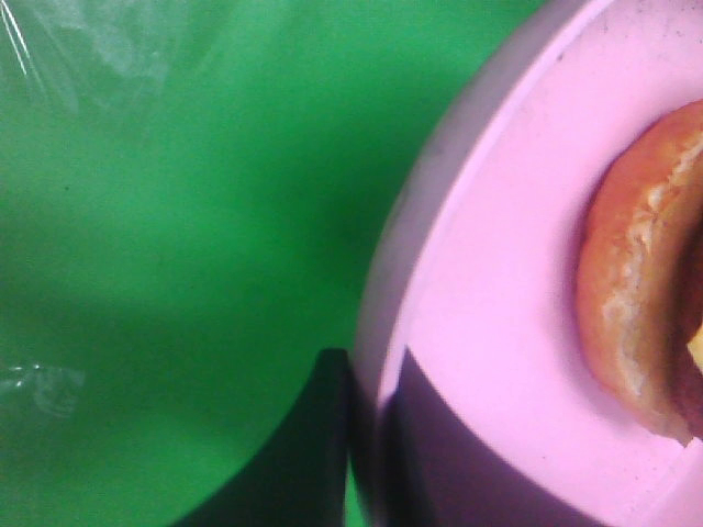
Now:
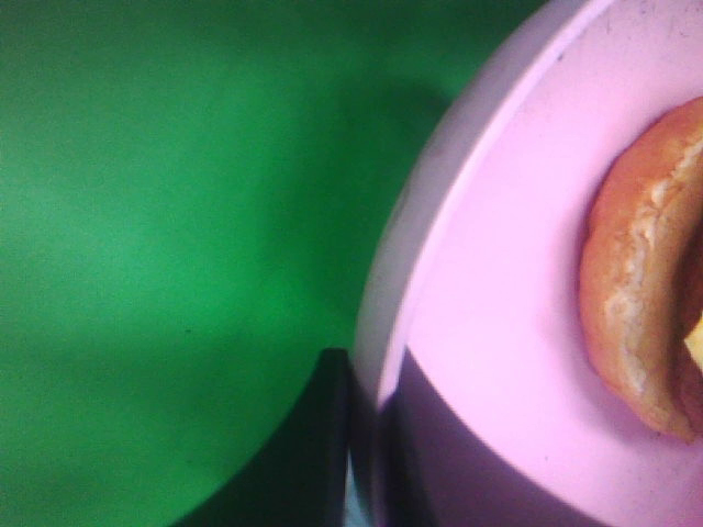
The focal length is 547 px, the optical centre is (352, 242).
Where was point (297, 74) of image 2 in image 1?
out of view
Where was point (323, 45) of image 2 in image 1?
out of view
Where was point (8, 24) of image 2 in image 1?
out of view
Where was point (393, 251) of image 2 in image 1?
moved
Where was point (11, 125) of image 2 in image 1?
out of view
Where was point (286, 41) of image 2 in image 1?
out of view
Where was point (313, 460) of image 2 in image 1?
on the gripper
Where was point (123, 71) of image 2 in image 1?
out of view
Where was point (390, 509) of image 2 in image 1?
on the gripper
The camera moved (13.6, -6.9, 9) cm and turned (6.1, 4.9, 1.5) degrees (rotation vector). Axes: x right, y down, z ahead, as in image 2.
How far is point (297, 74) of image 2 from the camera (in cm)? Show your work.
In image 1: out of view, so can't triangulate
Depth by eye ≈ 21.4 cm
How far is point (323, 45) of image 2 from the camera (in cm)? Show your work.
In image 1: out of view, so can't triangulate
Depth by eye ≈ 21.8 cm
